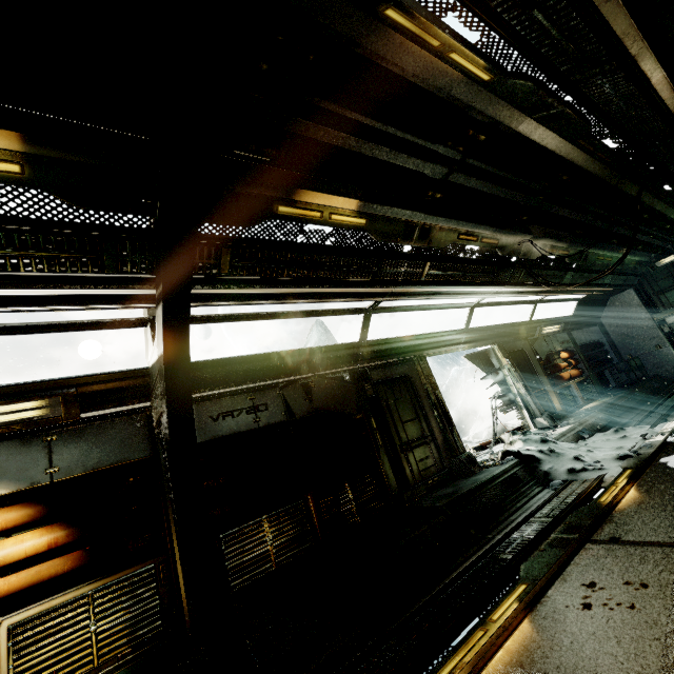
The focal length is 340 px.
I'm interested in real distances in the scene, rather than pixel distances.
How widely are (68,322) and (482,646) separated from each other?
509 cm

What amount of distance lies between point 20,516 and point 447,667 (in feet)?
14.8

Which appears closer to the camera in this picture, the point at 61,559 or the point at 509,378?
the point at 61,559

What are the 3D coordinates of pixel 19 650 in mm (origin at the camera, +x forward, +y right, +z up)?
(3381, -3185, -3143)

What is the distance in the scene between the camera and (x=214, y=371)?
201 inches

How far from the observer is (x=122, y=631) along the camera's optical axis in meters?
3.80

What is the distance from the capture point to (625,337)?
1466 centimetres

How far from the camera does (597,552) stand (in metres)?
3.58

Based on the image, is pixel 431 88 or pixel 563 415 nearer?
pixel 431 88

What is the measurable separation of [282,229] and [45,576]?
4.66 metres

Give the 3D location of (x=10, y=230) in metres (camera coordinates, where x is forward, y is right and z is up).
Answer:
(2.77, -2.69, 0.88)

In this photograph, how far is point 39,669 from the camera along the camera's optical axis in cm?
340

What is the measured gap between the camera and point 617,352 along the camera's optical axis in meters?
14.9

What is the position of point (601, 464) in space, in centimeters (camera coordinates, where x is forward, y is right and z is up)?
(608, 478, -231)

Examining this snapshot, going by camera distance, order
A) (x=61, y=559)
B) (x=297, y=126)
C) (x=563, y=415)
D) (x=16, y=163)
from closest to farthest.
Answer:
(x=16, y=163) → (x=297, y=126) → (x=61, y=559) → (x=563, y=415)

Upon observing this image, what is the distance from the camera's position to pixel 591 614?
2.75 m

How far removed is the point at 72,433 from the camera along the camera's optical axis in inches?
164

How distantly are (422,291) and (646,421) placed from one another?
277 inches

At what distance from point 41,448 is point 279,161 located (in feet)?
14.0

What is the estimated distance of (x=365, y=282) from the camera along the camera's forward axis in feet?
17.6

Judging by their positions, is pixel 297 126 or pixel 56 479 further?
pixel 56 479

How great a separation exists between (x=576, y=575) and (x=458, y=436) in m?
4.07

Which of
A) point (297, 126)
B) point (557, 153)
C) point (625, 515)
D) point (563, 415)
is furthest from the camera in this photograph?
point (563, 415)
